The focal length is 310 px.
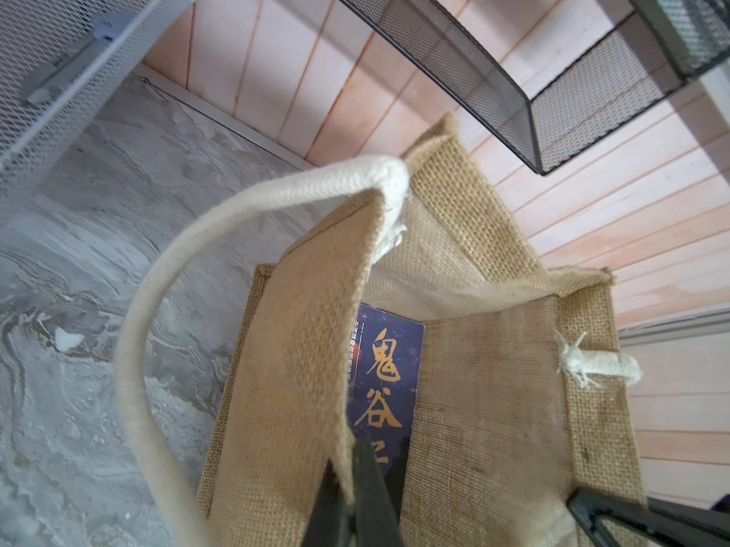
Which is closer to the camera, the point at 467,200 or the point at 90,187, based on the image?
the point at 467,200

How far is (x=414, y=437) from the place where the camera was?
0.25 metres

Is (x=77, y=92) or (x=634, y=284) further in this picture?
(x=634, y=284)

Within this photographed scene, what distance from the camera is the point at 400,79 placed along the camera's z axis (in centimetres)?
38.2

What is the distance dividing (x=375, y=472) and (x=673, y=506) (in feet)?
0.64

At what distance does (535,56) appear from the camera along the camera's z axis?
0.35m

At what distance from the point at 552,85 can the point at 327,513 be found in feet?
1.32

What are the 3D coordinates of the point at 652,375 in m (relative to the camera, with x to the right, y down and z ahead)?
(0.675, 0.226, 0.752)

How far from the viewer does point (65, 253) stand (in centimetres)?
27.9

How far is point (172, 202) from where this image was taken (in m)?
0.35

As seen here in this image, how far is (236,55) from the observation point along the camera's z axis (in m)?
0.38

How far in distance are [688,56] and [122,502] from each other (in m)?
0.52

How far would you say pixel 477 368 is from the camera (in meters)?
0.23

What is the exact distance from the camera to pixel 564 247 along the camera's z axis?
604 millimetres

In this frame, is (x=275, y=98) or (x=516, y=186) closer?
(x=275, y=98)

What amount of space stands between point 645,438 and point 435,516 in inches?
31.22

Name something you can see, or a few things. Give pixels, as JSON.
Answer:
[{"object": "rope handle", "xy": [132, 333]}]

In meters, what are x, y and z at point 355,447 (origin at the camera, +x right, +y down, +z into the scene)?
(-0.003, 0.046, 0.085)
